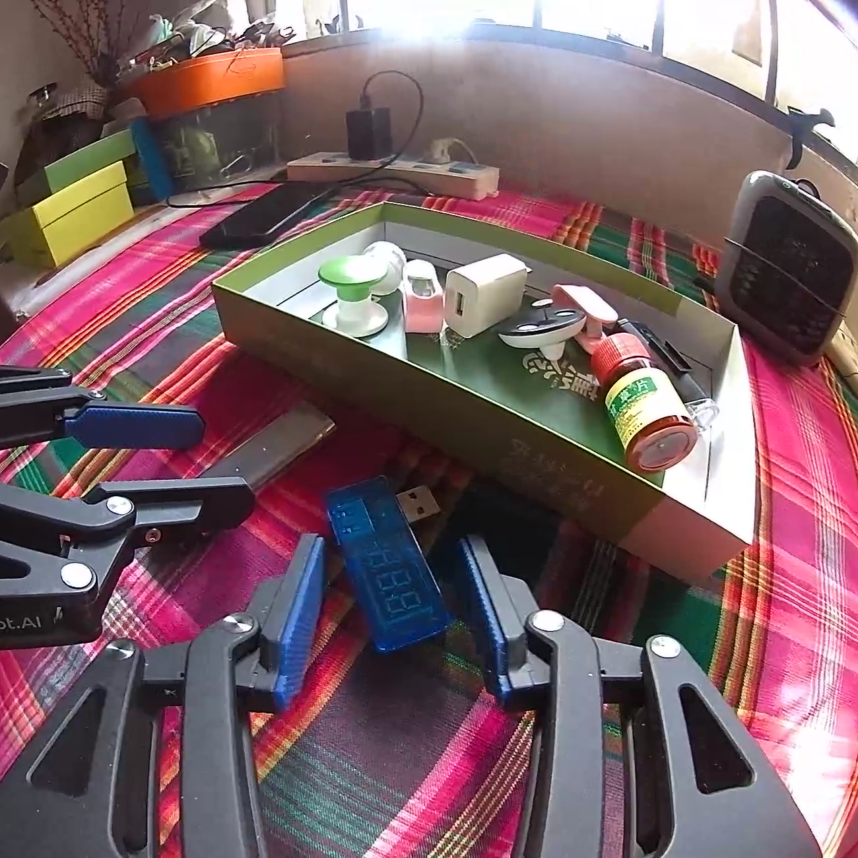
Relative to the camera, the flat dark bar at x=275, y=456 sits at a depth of 144 mm.
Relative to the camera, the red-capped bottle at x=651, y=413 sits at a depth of 123 mm.
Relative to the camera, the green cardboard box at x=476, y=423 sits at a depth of 127 mm.
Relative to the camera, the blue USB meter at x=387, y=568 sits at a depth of 110 mm.
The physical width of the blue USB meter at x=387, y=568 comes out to 22 mm.
